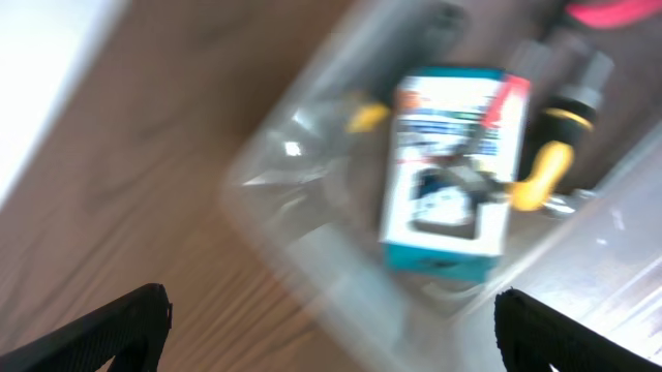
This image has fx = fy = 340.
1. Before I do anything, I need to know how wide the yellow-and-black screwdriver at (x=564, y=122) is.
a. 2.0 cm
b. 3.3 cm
b. 3.3 cm
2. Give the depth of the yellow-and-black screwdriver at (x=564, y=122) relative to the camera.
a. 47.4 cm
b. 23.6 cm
b. 23.6 cm
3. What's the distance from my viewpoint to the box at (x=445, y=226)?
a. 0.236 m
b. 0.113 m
a. 0.236 m
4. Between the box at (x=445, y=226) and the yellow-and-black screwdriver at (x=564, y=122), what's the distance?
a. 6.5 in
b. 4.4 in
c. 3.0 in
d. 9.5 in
b. 4.4 in
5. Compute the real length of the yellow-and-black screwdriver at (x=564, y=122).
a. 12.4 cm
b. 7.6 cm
a. 12.4 cm
